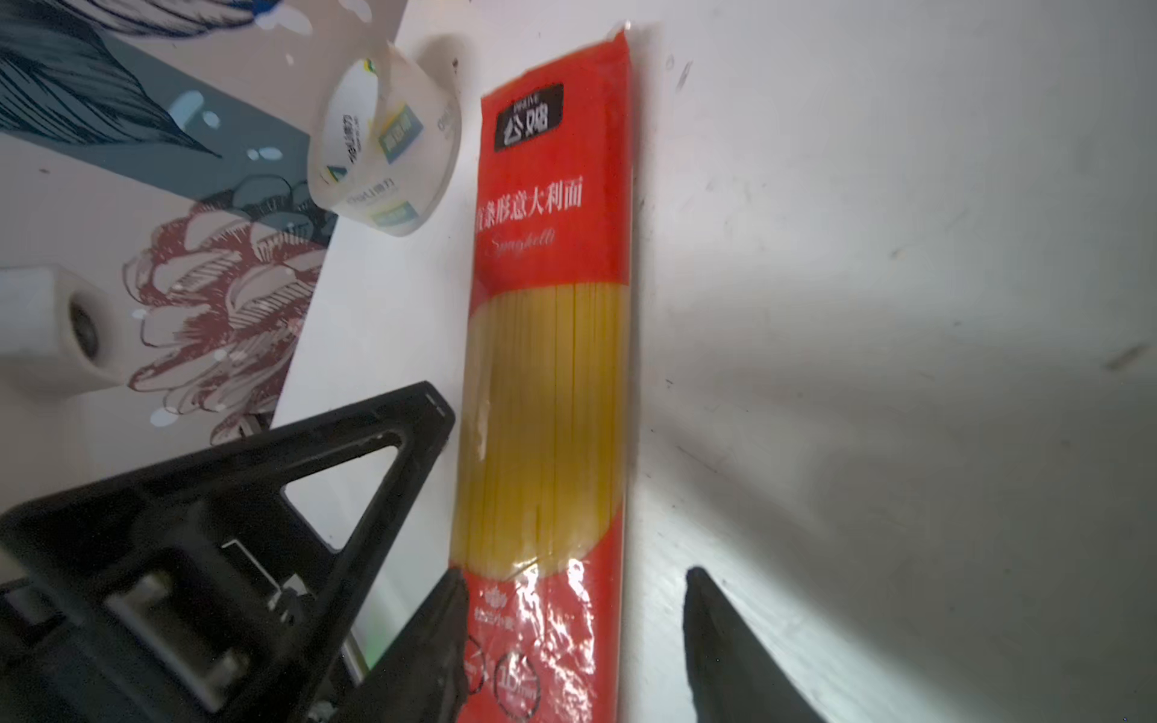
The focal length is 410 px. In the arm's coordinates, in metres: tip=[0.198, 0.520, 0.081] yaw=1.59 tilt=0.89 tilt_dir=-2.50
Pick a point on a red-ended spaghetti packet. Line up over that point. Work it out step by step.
Red-ended spaghetti packet: pixel (536, 546)
Spot straight below the gripper: (680, 537)
Error right in the picture ~ -0.049 m
Error up in the picture ~ -0.004 m
Picture right, in the arm's axes = (cos(yaw), sin(yaw)) = (cos(1.59), sin(1.59)) = (-0.019, 1.000)
Picture up, in the arm's axes = (-sin(yaw), cos(yaw)) = (-1.000, -0.019)
Move = error right * picture right + error up * picture up = -0.049 * (-0.019, 1.000) + (-0.004) * (-1.000, -0.019) = (0.005, -0.049) m
Target = tip + move = (0.198, 0.520) + (0.005, -0.049) = (0.203, 0.471) m
Distance to move = sqrt(0.005**2 + (-0.049)**2) = 0.049 m
Lined up already (within 0.02 m)? 0.049 >= 0.02, so no
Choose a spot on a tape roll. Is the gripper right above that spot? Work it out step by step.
Tape roll: pixel (387, 129)
Spot straight below the gripper: (680, 537)
Error right in the picture ~ -0.142 m
Error up in the picture ~ 0.199 m
Picture right, in the arm's axes = (cos(yaw), sin(yaw)) = (cos(1.59), sin(1.59)) = (-0.019, 1.000)
Picture up, in the arm's axes = (-sin(yaw), cos(yaw)) = (-1.000, -0.019)
Move = error right * picture right + error up * picture up = -0.142 * (-0.019, 1.000) + 0.199 * (-1.000, -0.019) = (-0.196, -0.146) m
Target = tip + move = (0.198, 0.520) + (-0.196, -0.146) = (0.002, 0.374) m
Distance to move = sqrt((-0.196)**2 + (-0.146)**2) = 0.244 m
Lined up (within 0.02 m)? 0.244 >= 0.02, so no
